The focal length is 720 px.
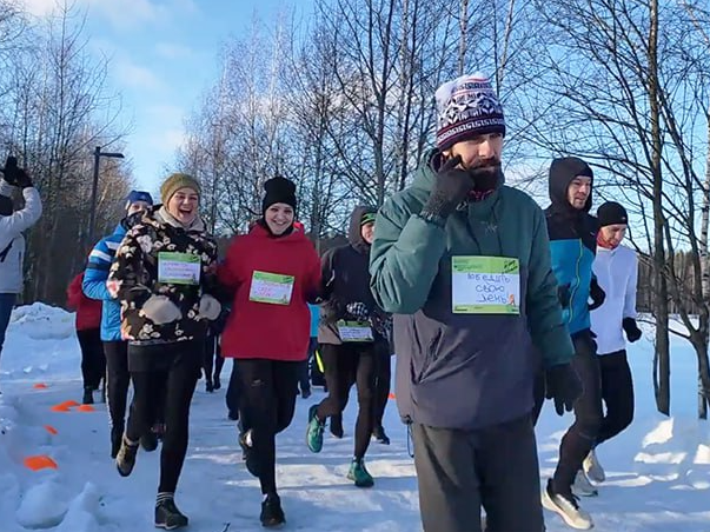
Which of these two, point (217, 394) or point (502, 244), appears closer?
point (502, 244)

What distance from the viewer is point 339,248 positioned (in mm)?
5679

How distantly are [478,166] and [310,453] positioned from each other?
4.05 m

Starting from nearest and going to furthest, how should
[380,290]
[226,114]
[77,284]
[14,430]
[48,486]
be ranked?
1. [380,290]
2. [48,486]
3. [14,430]
4. [77,284]
5. [226,114]

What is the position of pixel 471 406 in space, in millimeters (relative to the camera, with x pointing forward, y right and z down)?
(2349, 377, 455)

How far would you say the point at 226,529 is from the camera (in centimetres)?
404

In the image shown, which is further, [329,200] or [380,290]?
[329,200]

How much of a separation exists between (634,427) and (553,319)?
4459mm

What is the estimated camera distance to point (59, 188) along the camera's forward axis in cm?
2558

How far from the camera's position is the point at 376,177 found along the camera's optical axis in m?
14.1

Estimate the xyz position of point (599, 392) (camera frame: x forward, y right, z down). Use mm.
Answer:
(4552, 1531, 791)

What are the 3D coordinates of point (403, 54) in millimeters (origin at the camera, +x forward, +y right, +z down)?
(13450, 894, -3918)

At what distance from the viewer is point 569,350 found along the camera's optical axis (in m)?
2.69

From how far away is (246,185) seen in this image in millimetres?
21678

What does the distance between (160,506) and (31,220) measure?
373 cm

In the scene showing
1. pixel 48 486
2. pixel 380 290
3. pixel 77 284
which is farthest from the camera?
pixel 77 284

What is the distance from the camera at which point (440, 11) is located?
532 inches

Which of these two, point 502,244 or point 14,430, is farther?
point 14,430

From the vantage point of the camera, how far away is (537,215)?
267 cm

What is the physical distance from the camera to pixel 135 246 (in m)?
4.36

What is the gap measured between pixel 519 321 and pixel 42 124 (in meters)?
25.0

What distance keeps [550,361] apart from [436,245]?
0.77m

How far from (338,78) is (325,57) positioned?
0.61 meters
